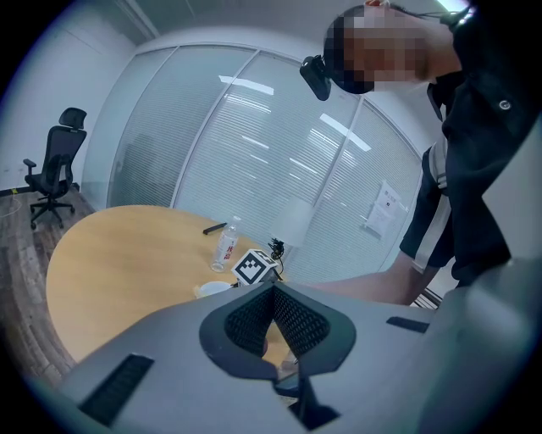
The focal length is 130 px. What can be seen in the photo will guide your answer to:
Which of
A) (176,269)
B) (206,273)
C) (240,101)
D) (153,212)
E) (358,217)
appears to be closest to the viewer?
(176,269)

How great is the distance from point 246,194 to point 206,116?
0.77 metres

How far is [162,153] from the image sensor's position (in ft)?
2.85

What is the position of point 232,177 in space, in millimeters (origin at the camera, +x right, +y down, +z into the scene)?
(-297, -302, 937)

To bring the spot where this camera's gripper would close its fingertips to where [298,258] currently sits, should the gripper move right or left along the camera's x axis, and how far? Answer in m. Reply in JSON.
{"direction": "right", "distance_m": 0.229}

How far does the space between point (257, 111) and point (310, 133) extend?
466 millimetres

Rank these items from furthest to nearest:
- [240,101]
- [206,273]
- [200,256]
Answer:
[240,101], [200,256], [206,273]

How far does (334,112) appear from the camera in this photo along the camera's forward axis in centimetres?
87.2

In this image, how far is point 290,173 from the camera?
0.95 m

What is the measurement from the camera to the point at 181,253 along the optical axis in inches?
17.40

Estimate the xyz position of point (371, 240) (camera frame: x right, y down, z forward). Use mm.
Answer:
(1002, 235, 1079)

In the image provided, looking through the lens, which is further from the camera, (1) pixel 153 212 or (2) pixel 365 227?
(2) pixel 365 227

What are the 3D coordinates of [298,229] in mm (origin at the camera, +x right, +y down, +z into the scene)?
(104, 48, 481)

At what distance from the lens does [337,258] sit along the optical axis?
42.83 inches

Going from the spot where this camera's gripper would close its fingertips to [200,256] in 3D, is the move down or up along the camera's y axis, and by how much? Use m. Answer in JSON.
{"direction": "down", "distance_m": 0.115}

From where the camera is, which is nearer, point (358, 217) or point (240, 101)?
point (240, 101)

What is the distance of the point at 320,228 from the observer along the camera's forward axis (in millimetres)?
1030

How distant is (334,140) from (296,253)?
3.353ft

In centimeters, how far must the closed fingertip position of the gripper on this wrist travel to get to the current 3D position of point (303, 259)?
105.1

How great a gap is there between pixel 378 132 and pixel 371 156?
31.1cm

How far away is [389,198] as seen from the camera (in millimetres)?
1013

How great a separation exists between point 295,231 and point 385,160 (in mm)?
1298

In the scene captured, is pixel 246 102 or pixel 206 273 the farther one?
pixel 246 102

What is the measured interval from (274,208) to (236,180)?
0.36m

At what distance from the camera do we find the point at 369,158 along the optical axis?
3.103 ft

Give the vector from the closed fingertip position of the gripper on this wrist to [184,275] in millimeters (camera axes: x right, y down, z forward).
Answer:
(-299, 142, 249)

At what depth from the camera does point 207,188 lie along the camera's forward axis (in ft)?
3.08
